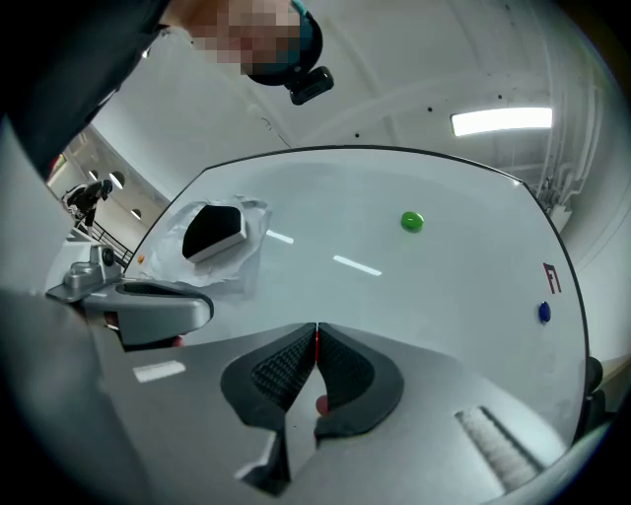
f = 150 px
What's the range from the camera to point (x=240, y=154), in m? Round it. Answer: 2.18 m
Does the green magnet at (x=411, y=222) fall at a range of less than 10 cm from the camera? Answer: no
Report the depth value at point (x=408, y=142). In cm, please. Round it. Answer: 168 cm
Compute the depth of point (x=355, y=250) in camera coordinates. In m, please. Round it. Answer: 0.18 m
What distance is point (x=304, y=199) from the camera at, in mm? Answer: 250 mm
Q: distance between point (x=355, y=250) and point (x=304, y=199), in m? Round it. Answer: 0.13 m
